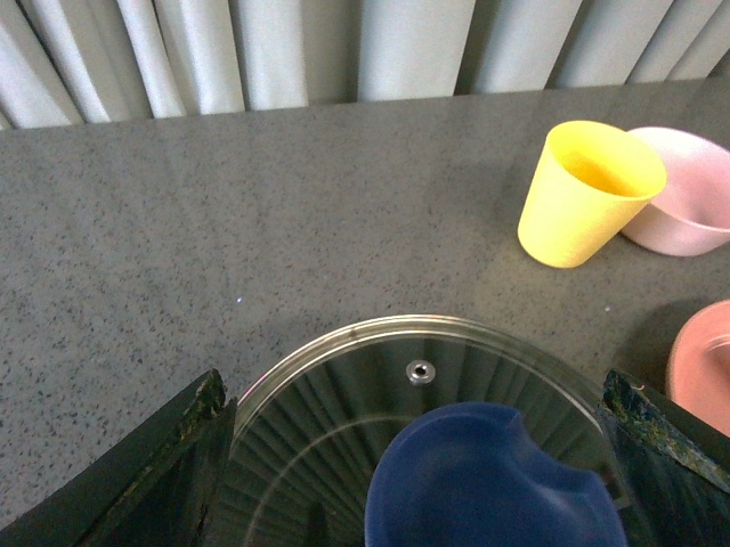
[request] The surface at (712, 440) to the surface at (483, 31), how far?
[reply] 47.1 centimetres
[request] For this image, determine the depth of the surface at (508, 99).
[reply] 48.3 centimetres
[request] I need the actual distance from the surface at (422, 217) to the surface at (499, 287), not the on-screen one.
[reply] 8.2 centimetres
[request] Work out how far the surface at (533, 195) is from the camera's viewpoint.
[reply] 31.3 centimetres
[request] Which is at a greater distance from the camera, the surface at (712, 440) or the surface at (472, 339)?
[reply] the surface at (472, 339)
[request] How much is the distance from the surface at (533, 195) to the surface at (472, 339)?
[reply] 16.3 centimetres
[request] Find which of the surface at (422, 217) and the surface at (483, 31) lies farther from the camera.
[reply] the surface at (483, 31)
